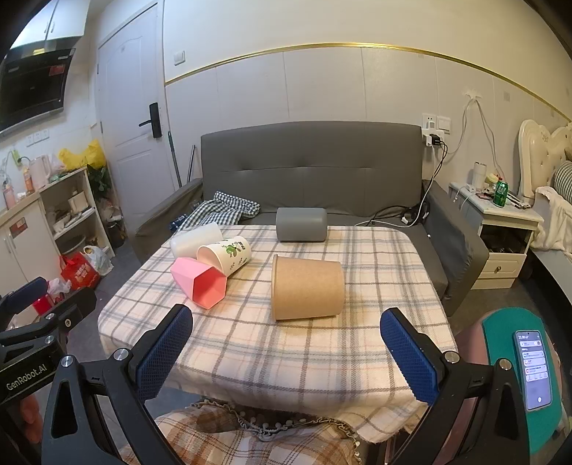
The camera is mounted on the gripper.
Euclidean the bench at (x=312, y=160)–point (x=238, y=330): 90.5cm
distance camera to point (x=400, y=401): 17.6cm
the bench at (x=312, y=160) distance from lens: 103.2cm
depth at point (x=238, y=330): 28.6cm
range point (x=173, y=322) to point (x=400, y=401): 25.0cm
